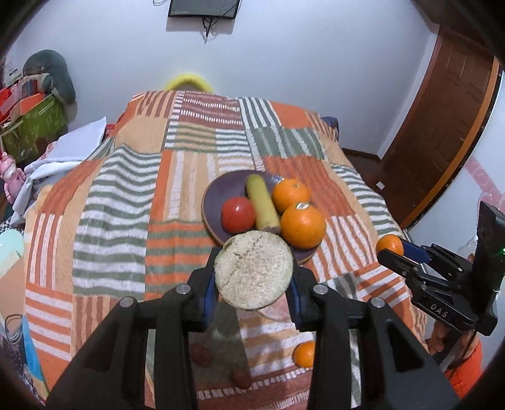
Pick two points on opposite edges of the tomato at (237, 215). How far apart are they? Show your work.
Actual size ≈ 4.4 cm
Edge pixels: (221, 215), (255, 215)
Apparent size = 255 - 221 = 34 px
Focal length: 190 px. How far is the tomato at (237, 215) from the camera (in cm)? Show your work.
Depth = focal length · actual size / apparent size = 190 · 4.4 / 34 = 24.6 cm
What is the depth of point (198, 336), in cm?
16.9
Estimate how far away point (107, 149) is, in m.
0.34
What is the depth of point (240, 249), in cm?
9.2
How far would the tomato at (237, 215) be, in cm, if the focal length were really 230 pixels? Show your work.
Depth = focal length · actual size / apparent size = 230 · 4.4 / 34 = 29.8 cm
